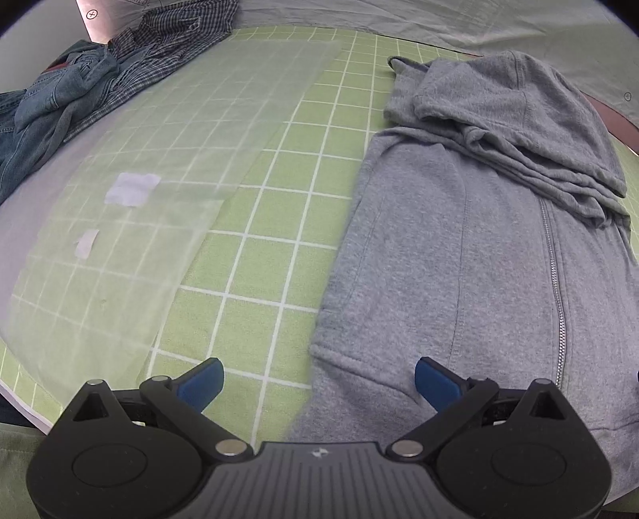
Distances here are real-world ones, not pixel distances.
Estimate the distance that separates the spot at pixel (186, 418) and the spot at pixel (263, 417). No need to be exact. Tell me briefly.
Somewhere around 10 cm.
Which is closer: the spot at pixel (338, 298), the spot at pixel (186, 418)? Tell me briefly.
The spot at pixel (186, 418) is nearer.
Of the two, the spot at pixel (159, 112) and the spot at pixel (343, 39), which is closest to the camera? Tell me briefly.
Closer: the spot at pixel (159, 112)
